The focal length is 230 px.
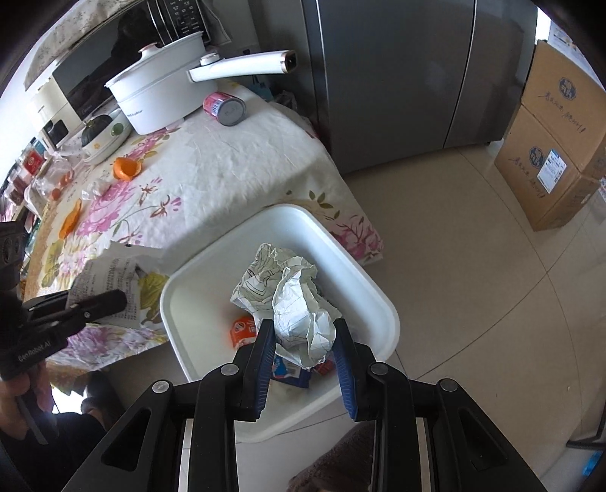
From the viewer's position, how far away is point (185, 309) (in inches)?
11.30

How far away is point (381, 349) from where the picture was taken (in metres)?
0.211

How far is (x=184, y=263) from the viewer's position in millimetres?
265

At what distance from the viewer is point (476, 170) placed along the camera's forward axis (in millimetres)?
608

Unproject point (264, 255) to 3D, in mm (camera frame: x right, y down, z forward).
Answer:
(-28, -7, 157)

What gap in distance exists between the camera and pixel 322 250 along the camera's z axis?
0.942 ft

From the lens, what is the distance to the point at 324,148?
0.262 m

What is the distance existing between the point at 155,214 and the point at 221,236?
0.099 m

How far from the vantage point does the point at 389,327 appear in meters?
0.214

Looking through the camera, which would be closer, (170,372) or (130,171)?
(130,171)

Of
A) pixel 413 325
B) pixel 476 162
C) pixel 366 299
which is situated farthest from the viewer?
pixel 476 162

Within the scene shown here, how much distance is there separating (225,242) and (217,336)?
0.174 metres

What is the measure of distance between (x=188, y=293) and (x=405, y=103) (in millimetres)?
592

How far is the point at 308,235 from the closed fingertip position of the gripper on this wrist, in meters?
0.183

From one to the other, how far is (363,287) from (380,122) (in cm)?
43.3

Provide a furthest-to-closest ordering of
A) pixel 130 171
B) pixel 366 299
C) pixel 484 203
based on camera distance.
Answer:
pixel 484 203, pixel 130 171, pixel 366 299

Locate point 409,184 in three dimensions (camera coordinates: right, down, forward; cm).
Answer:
(30.2, -23.6, 59.5)

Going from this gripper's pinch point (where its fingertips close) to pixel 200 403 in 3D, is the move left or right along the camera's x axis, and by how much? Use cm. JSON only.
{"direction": "left", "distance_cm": 3.4}

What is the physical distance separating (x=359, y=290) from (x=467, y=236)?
1.555ft

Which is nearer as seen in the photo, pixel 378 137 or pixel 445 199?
pixel 378 137

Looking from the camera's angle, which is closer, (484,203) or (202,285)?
(202,285)

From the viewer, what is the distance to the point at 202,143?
0.306 meters

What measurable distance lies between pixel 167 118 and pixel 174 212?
276 mm

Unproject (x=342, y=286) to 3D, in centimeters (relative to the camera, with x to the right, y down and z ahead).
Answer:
(4.8, 2.5, 29.0)

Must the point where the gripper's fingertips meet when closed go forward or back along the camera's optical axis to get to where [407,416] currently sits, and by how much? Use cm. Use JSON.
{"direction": "back", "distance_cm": 7.5}

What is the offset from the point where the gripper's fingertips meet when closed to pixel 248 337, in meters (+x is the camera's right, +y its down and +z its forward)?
(-0.093, 0.081, 0.235)

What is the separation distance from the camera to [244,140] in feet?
0.944
